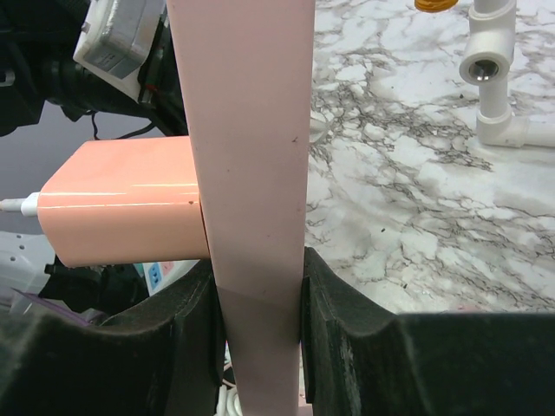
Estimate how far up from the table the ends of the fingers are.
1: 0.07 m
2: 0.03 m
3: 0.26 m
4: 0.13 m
3: 0.26 m
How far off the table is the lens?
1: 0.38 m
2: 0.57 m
1: 0.38 m
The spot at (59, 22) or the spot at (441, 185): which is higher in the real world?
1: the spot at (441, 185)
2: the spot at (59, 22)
2: the spot at (59, 22)
